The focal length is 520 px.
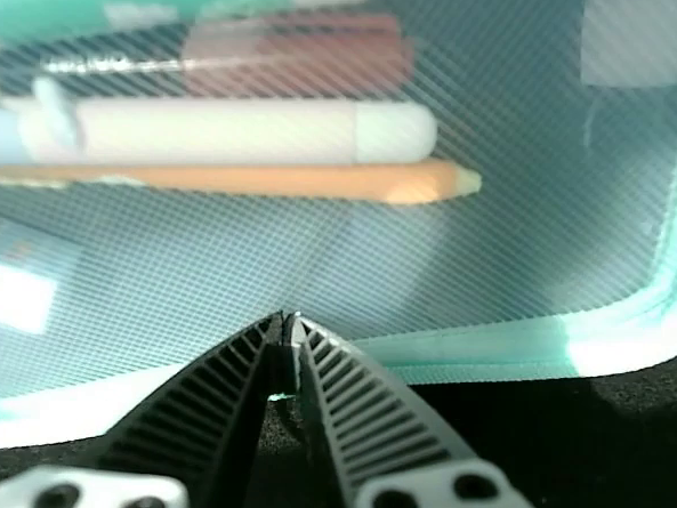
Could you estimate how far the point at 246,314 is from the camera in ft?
0.50

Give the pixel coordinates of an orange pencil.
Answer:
(251, 178)

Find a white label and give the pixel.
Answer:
[7,280]

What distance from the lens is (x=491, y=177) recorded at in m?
0.14

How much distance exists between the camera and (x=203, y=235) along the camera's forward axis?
0.14m

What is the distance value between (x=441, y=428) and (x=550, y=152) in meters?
0.08

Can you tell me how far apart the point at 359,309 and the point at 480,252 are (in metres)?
0.04

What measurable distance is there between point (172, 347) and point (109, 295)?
0.03m

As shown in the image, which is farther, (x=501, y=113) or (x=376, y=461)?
(x=501, y=113)

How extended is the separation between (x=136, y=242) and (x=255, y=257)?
3.2cm

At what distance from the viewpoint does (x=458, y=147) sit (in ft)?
0.43

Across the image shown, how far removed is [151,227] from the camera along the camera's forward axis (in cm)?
13.7

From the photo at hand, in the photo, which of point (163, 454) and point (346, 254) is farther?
point (346, 254)

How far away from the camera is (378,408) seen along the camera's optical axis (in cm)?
10.6

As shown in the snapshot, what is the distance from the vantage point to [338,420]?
0.338ft

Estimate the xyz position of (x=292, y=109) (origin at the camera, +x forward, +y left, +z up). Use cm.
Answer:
(12.3, 1.1, 3.4)

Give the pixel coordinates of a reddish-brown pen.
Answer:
(297, 55)

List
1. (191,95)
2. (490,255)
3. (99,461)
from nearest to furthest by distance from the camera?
(99,461) → (191,95) → (490,255)

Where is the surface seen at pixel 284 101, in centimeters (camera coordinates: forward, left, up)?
(12.2, 1.3, 3.6)

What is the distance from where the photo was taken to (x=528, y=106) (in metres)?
0.13

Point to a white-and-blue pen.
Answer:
(228, 130)
